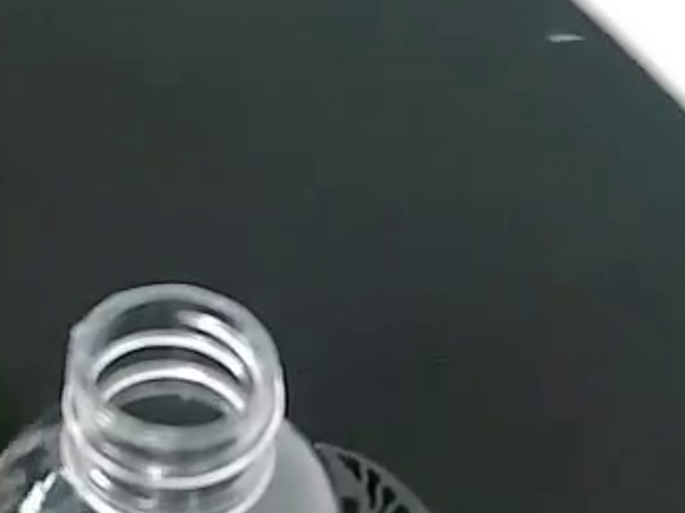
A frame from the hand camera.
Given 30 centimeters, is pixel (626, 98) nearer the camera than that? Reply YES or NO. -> NO
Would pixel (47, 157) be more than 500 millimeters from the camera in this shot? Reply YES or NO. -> NO
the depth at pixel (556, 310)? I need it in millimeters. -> Looks like 342 millimeters.
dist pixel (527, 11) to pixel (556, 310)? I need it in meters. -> Best guess: 0.147 meters.
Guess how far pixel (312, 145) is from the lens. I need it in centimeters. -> Around 35.7 centimeters.
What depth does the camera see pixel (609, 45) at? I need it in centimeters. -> 42.7 centimeters.
